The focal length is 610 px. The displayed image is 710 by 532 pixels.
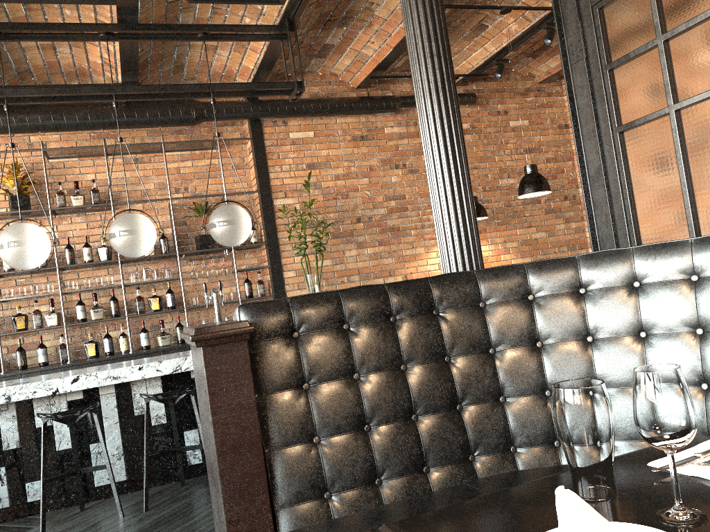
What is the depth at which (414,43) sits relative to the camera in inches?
113

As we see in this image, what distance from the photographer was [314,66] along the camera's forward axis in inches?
267

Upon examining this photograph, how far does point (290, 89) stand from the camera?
5.23 meters

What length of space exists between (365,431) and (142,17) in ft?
13.3

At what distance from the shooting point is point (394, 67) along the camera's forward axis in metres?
7.00

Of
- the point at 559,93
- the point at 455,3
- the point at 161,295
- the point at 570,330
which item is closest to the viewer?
the point at 570,330

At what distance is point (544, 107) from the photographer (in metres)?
7.94

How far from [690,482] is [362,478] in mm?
1079

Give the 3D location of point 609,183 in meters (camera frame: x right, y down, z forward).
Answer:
(1.23, -0.40, 2.98)

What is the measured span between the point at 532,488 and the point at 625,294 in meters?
1.13

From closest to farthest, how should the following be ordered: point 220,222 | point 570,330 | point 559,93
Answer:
point 570,330 < point 220,222 < point 559,93

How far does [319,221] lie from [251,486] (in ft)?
16.7

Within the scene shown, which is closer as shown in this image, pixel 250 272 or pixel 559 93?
pixel 250 272

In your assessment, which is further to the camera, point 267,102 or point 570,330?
point 267,102

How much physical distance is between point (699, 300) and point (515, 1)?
4.58 m

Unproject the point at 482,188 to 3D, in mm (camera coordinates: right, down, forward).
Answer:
(1566, -955, 7526)

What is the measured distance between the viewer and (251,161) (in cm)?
689

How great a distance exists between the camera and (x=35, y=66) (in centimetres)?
571

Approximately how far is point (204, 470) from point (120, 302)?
2.57 meters

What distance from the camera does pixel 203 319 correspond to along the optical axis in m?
6.69

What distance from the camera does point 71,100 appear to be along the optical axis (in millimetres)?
4643

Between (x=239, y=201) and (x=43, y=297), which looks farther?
(x=239, y=201)

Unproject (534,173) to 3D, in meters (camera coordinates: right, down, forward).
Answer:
(1.53, -0.79, 5.24)
